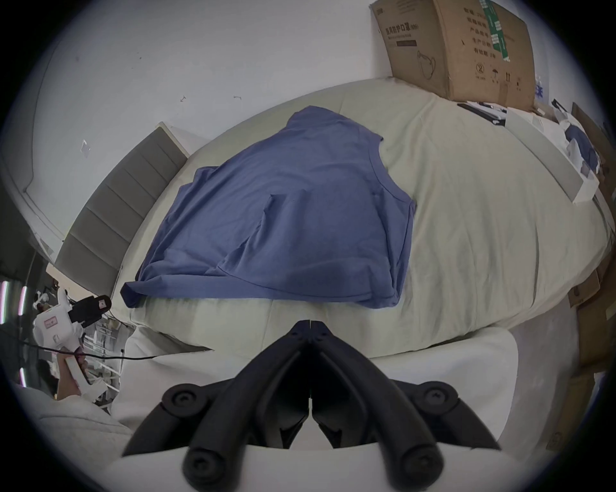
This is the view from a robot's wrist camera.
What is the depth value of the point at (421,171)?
22.6cm
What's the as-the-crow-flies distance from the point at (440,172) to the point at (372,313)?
23.1cm
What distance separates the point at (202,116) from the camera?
89.6cm
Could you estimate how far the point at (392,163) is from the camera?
25.6cm
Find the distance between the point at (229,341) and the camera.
19.7cm
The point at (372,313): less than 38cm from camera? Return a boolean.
True
